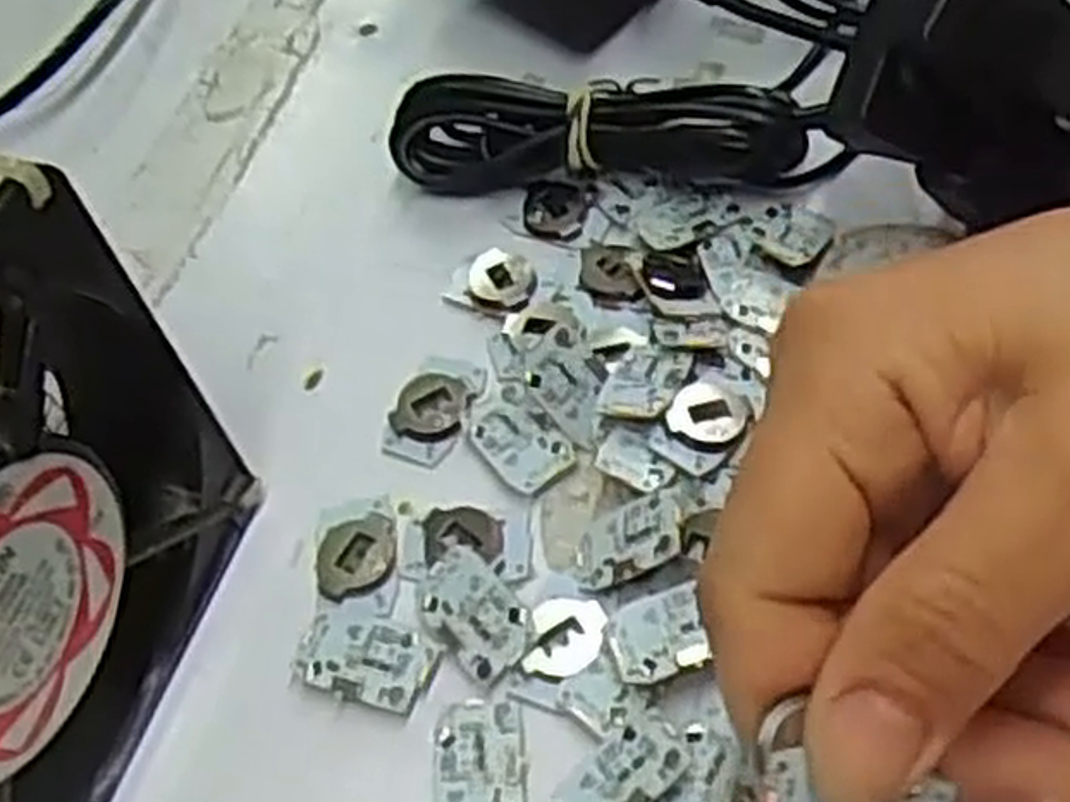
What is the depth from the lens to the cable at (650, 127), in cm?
35.1
